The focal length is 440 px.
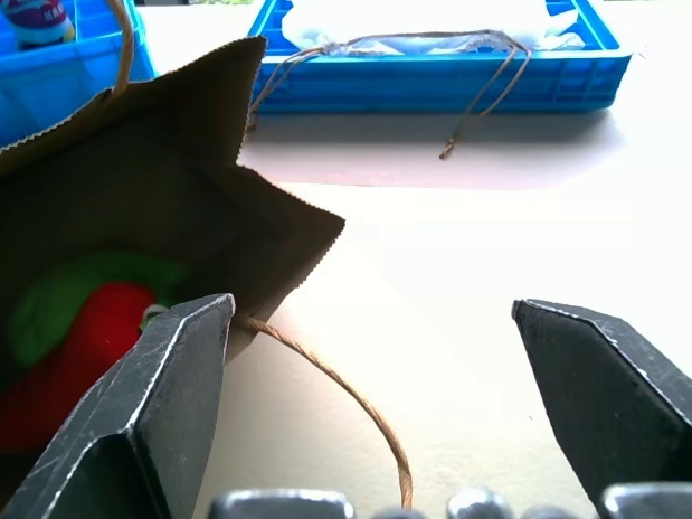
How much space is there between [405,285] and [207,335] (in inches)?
7.98

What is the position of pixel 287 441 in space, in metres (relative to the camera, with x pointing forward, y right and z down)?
(0.217, -0.029, 0.090)

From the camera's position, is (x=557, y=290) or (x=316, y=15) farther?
(x=316, y=15)

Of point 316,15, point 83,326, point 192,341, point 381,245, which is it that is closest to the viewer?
point 192,341

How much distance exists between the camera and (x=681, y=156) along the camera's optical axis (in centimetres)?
35.5

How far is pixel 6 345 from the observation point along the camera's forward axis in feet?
0.73

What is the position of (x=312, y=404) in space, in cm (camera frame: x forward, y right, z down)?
(22.8, -1.7, 7.5)

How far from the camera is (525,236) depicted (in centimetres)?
30.1

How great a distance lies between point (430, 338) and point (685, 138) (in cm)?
30.3

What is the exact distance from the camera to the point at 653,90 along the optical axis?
16.28 inches

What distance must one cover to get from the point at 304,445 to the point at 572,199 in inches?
10.11

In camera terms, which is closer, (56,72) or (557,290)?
(557,290)

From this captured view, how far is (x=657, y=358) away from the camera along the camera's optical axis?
0.222 feet

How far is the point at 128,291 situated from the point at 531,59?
0.36 metres

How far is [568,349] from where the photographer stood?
0.269 ft

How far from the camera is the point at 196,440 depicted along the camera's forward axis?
7.3 cm

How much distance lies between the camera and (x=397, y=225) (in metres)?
0.31

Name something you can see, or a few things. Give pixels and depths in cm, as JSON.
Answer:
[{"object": "lime-green plush", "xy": [66, 293], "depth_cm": 22.8}]
